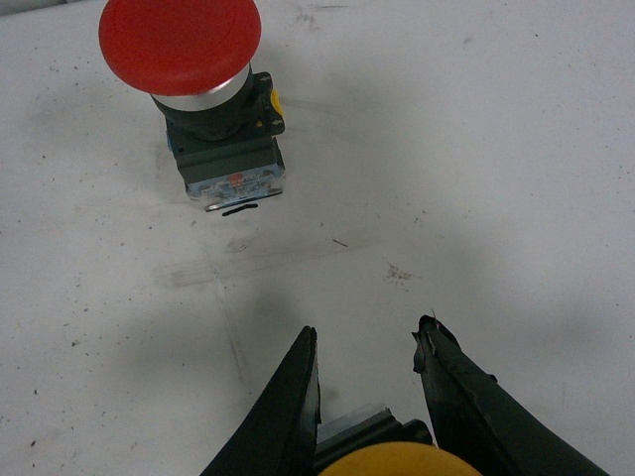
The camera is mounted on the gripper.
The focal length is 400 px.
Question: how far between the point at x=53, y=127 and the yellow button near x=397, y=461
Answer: 19.0 cm

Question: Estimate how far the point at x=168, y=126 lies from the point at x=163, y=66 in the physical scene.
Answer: 3.4 cm

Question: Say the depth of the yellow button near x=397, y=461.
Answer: 6.6 cm

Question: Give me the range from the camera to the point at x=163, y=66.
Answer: 9.1 cm

